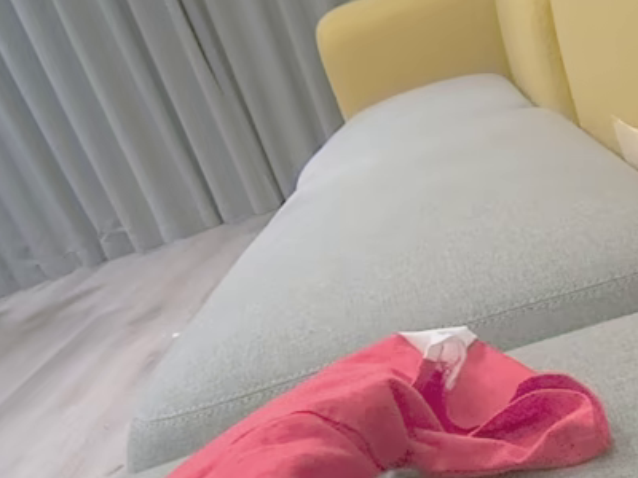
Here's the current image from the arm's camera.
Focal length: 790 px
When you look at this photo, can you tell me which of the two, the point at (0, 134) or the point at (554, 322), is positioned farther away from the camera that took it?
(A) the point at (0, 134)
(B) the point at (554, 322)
A
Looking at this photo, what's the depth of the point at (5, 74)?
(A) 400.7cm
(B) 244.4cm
A
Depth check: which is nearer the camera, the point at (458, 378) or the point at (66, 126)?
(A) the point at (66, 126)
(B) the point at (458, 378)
B
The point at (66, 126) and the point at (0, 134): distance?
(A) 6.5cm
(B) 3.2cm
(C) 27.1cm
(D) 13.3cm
C
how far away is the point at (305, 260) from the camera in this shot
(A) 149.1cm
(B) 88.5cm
B
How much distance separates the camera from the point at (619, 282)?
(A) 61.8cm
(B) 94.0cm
A
